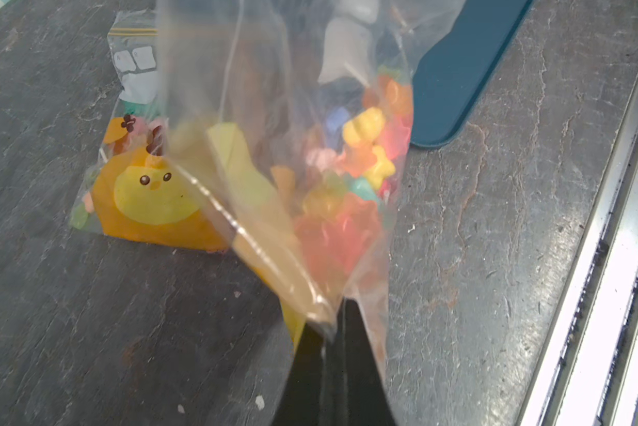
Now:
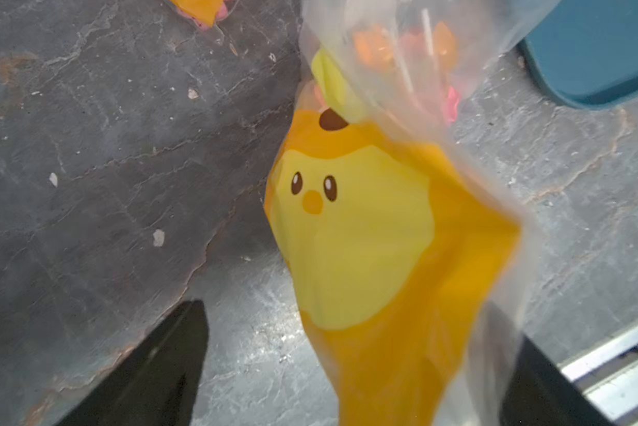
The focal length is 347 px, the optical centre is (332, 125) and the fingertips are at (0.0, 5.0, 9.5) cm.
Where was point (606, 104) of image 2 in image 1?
[458, 131]
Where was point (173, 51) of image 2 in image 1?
[215, 277]
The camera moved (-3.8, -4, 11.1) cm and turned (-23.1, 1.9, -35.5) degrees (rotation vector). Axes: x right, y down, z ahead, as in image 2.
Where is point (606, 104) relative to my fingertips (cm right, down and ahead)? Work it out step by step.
Same point in image 1: (458, 131)
Lens distortion: small
With the camera's turn undone = (458, 131) rotated by (23.1, -1.9, 35.5) degrees = (465, 68)
Shift in x = 465 - 606 = -141 px
Pixels from centre = 465 - 332 = 133 px
Depth = (focal length * move right - pixels from centre * move ahead) / shift = (347 * (-3.8) - 133 * 11.1) / (-141) = (-1318.6 - 1476.3) / (-141) = -2794.9 / (-141) = 19.8 cm
Right of the camera = (x - centre x) * depth / focal length = (606 - 332) * 19.8 / 347 = 15.6 cm
Down from the camera = (y - centre y) * depth / focal length = (104 - 125) * 19.8 / 347 = -1.2 cm
From the fingertips = (right, down, depth) - fingertips = (15.6, -1.2, 19.8) - (0.0, 5.0, 9.5) = (15.6, -6.2, 10.3) cm
Would closing now pinch that exact spot? no
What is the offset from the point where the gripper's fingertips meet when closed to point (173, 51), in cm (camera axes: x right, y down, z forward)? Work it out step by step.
Same point in image 1: (215, 277)
Lens distortion: small, but non-square pixels can throw off triangulation
Depth: about 18.7 cm
Right of the camera: about -8.6 cm
Down from the camera: about -3.7 cm
From the fingertips = (right, down, depth) - fingertips = (-8.6, -3.7, 18.7) - (0.0, 5.0, 9.5) = (-8.6, -8.7, 9.2) cm
Would closing now pinch that exact spot? no
